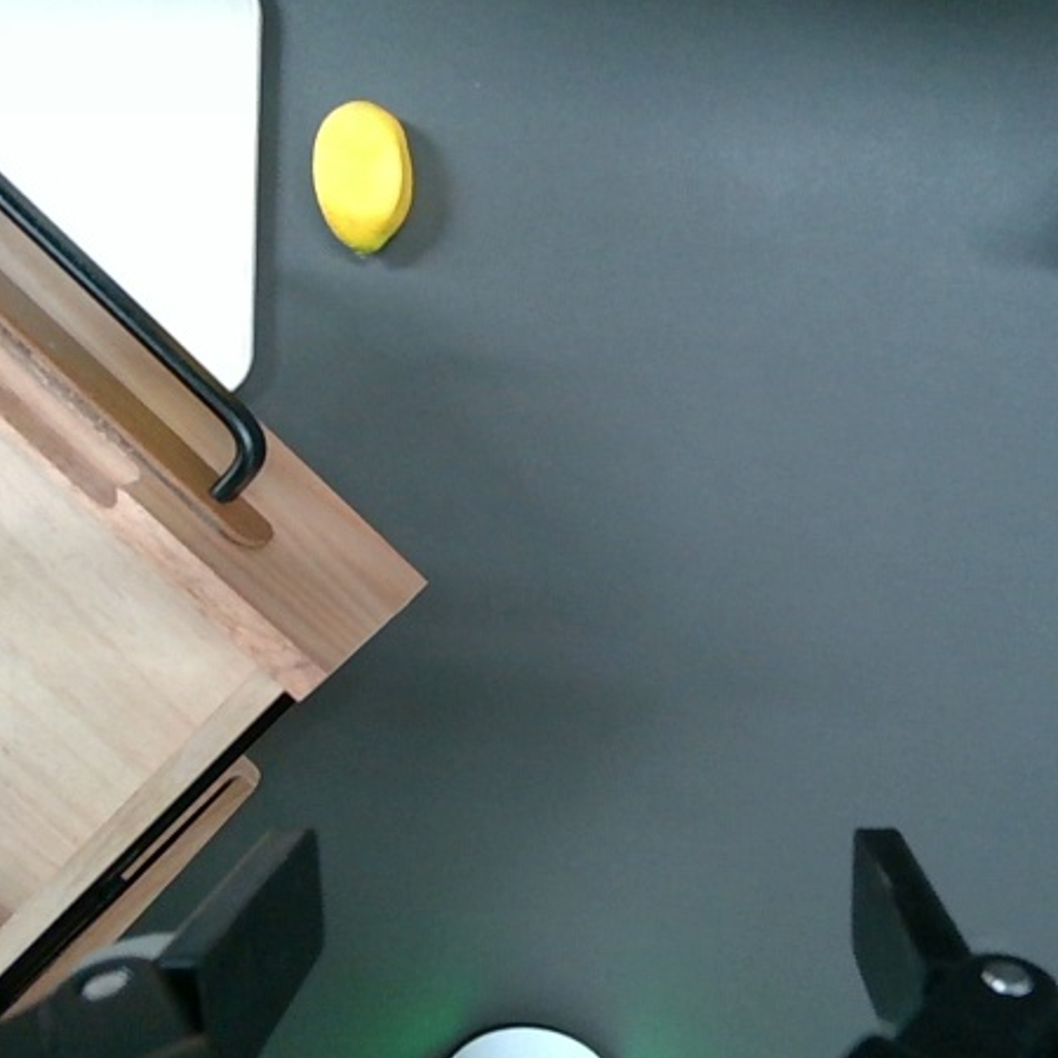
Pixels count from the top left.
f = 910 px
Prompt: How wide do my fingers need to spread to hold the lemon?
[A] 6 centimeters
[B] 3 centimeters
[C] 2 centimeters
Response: A

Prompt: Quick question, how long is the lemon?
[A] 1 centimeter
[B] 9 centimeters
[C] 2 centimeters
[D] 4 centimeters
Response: B

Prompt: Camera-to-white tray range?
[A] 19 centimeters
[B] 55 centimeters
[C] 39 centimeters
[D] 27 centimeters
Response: B

